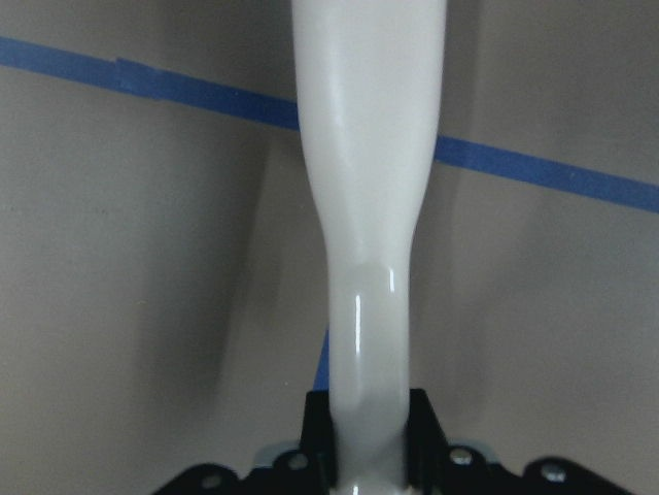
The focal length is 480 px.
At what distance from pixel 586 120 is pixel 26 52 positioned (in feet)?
0.675

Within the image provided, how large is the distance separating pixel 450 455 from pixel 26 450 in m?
0.211

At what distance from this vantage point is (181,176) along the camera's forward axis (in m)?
0.184

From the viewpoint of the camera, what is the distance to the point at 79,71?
0.570 feet

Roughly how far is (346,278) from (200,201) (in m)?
0.083

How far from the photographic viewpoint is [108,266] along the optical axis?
19.5 cm

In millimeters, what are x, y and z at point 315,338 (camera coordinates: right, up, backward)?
(-8, -40, -202)

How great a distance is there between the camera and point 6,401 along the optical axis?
8.52 inches

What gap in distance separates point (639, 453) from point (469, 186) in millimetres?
149

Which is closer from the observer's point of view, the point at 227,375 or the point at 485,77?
the point at 485,77

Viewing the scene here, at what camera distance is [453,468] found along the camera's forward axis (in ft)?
0.357

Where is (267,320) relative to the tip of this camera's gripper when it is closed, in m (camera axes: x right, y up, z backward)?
(-0.040, 0.028, -0.041)

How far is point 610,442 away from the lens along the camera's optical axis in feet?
0.698

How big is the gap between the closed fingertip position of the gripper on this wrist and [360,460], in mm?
28

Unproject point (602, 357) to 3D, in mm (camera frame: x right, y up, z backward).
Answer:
(113, -48, -201)

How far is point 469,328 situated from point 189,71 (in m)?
0.148

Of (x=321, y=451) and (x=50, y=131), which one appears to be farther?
(x=50, y=131)

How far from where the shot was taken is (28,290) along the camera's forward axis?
0.200 meters

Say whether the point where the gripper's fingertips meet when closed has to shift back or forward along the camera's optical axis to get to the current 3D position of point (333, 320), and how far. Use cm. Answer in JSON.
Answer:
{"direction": "back", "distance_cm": 2.3}

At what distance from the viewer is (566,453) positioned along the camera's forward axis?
0.705ft

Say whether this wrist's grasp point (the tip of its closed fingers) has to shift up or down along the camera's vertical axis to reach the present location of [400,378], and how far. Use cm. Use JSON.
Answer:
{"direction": "up", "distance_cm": 2.3}

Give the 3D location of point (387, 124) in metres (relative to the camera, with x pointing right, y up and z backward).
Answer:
(0.014, 0.031, -0.124)

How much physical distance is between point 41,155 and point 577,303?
0.220 meters

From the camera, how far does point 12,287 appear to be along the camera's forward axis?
0.200 meters

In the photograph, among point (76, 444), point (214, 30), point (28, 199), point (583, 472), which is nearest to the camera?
point (583, 472)

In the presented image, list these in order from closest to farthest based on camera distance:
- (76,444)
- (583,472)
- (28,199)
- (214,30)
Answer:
1. (583,472)
2. (214,30)
3. (28,199)
4. (76,444)

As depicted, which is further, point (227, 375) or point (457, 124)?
point (227, 375)
